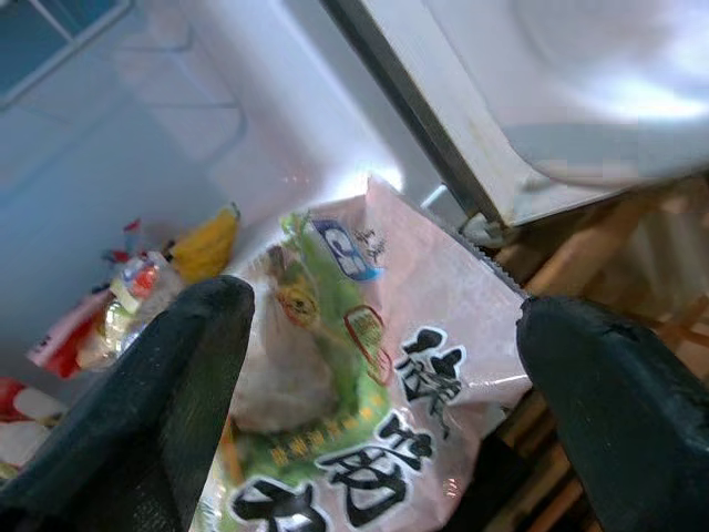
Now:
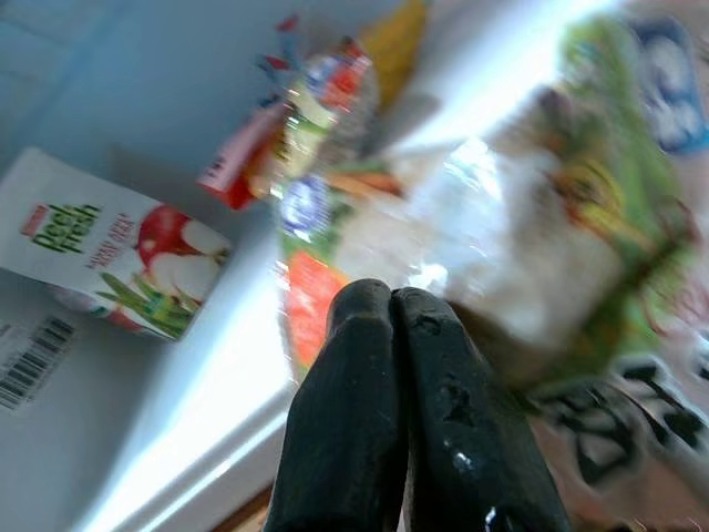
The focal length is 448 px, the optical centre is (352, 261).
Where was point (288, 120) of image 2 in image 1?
[109, 306]
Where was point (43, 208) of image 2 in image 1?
out of view
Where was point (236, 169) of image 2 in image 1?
[56, 346]
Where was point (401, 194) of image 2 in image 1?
hidden
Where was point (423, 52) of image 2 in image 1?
[236, 248]
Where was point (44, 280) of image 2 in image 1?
out of view
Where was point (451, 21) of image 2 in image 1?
[258, 226]
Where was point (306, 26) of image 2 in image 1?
[149, 226]
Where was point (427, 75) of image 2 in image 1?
[230, 268]
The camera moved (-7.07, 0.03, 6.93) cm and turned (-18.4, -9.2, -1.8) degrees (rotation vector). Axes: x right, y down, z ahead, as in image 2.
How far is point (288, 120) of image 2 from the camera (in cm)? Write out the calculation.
In image 1: (109, 306)
Lens distortion: small
With the camera's turn undone = (109, 306) rotated by (18.4, 9.2, 1.8) degrees = (193, 156)
Shift in x = 193 - 288 = -95 px
Pixels from centre = 193 - 352 = -159 px
Depth = (focal length · move right - pixels from centre · move ahead) / shift = (448 · (-7.07) - (-159) · 6.93) / (-95) = (-3167.36 - (-1101.87)) / (-95) = -2065.49 / (-95) = 21.7 cm
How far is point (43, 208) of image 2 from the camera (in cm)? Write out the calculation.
In image 1: out of view, so can't triangulate
Depth ≈ 25.1 cm
